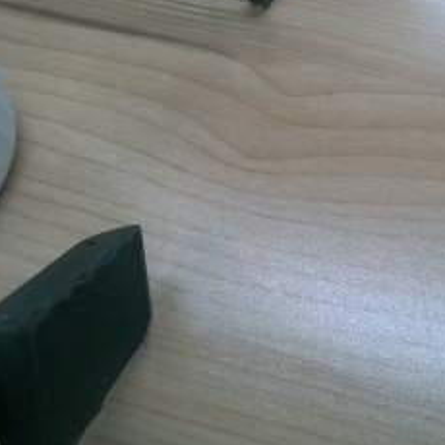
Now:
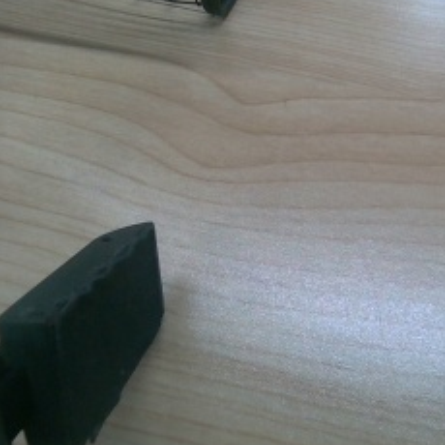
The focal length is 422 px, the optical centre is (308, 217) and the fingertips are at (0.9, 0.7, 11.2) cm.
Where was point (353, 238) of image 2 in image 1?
[399, 234]
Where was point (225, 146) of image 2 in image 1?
[269, 137]
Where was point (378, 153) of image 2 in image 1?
[423, 150]
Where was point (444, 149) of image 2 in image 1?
out of view
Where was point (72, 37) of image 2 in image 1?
[114, 23]
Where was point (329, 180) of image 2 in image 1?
[375, 176]
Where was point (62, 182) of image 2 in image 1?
[106, 168]
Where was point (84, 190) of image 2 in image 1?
[127, 176]
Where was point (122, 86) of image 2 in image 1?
[165, 73]
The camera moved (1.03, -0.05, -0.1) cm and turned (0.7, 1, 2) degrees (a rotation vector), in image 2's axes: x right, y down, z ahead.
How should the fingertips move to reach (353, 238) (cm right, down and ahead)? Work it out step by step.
In image 1: (399, 234)
Lens distortion: small
Without the rotation = (399, 234) rotated by (-0.7, -1, -2) degrees = (392, 236)
Shift in x = 392 - 353 = 39 px
Pixels from centre = 392 - 308 = 84 px
Depth = (focal length * move right - pixels from centre * move ahead) / shift = (422 * 1.03 - 84 * (-0.1)) / 39 = (434.66 - (-8.4)) / 39 = 443.06 / 39 = 11.4 cm
Right of the camera = (x - centre x) * depth / focal length = (353 - 308) * 11.4 / 422 = 1.2 cm
Down from the camera = (y - centre y) * depth / focal length = (238 - 217) * 11.4 / 422 = 0.6 cm
Offset = (right, down, depth) - fingertips = (1.2, 0.6, 11.4) - (0.9, 0.7, 11.2) = (0.3, -0.1, 0.2) cm
If I closed now, would that point be between the fingertips? yes
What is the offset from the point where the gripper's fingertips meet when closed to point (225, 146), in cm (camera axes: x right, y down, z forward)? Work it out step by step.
In image 1: (269, 137)
Lens distortion: small
Without the rotation = (269, 137) rotated by (-0.7, -1, -2) degrees = (259, 144)
Shift in x = 259 - 225 = 34 px
Pixels from centre = 259 - 308 = -49 px
Depth = (focal length * move right - pixels from centre * move ahead) / shift = (422 * 1.03 - (-49) * (-0.1)) / 34 = (434.66 - 4.9) / 34 = 429.76 / 34 = 12.6 cm
Right of the camera = (x - centre x) * depth / focal length = (225 - 308) * 12.6 / 422 = -2.5 cm
Down from the camera = (y - centre y) * depth / focal length = (146 - 217) * 12.6 / 422 = -2.1 cm
Offset = (right, down, depth) - fingertips = (-2.5, -2.1, 12.6) - (0.9, 0.7, 11.2) = (-3.4, -2.8, 1.4) cm
If I closed now, would that point be between the fingertips? no
